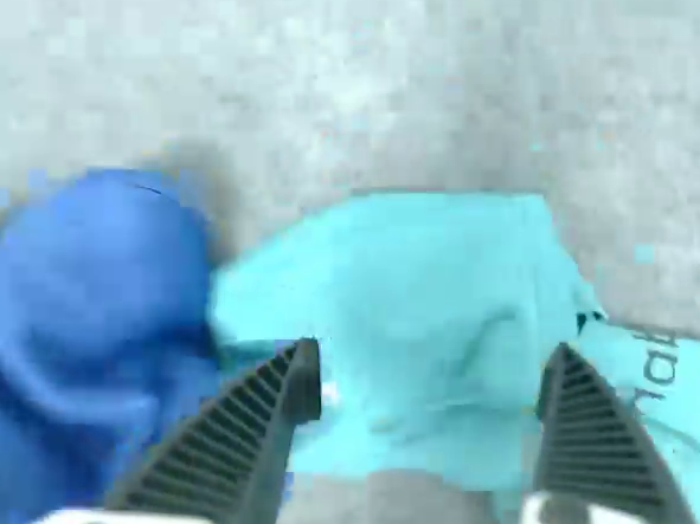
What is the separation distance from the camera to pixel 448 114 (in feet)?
0.745

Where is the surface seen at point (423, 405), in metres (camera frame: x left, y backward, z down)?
(-0.028, -0.201, 0.054)

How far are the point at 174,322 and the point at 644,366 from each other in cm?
18.0

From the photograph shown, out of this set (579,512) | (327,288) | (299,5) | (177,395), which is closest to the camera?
(579,512)

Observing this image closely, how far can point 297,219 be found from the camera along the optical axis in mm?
216

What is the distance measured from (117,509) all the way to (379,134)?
0.580 ft

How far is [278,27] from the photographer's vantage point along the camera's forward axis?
22.7cm

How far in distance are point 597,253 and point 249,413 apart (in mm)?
174

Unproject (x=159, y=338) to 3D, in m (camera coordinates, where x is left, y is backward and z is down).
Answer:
(0.059, -0.167, 0.024)

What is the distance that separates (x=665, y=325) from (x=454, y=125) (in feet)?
0.393

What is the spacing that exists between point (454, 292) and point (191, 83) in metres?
0.136

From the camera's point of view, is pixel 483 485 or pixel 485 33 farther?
pixel 485 33

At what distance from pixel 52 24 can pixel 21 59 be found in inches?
0.77

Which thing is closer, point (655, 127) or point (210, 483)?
point (210, 483)

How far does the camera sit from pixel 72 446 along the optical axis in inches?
5.66

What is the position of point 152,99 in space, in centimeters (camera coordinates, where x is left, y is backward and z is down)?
(8.1, -21.9, -6.6)

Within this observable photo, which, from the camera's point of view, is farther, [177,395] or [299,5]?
[299,5]

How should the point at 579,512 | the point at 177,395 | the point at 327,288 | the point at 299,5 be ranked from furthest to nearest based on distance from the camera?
1. the point at 299,5
2. the point at 327,288
3. the point at 177,395
4. the point at 579,512

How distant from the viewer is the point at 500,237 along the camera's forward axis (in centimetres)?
20.6

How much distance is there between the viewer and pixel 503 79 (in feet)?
0.758

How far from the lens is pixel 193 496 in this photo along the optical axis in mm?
84

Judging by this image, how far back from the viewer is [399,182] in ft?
0.726

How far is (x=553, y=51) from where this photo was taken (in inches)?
9.23
